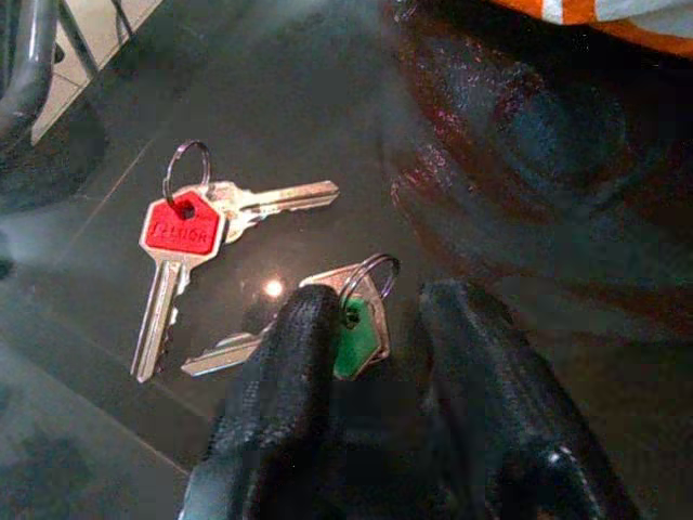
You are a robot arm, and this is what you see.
depth reading for point 462,225	13.3 centimeters
depth of point 525,273	12.7 centimeters
point 350,78 or point 209,235 farther away	point 350,78
point 9,306 distance to camera	12.8 centimeters
